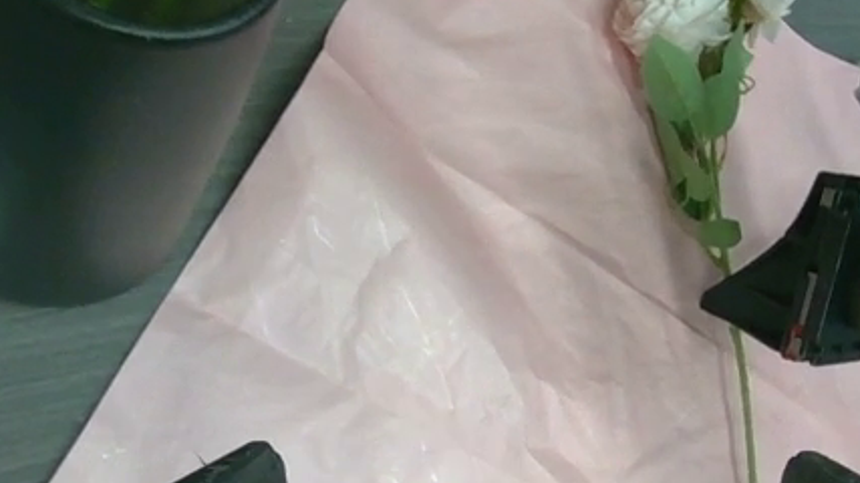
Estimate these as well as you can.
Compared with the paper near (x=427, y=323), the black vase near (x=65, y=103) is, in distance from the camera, closer.
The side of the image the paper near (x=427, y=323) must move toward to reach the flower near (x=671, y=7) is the right.
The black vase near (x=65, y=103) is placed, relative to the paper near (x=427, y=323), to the left in this shot.
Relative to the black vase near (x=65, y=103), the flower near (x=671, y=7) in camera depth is farther.
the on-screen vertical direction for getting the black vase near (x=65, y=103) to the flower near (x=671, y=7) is up
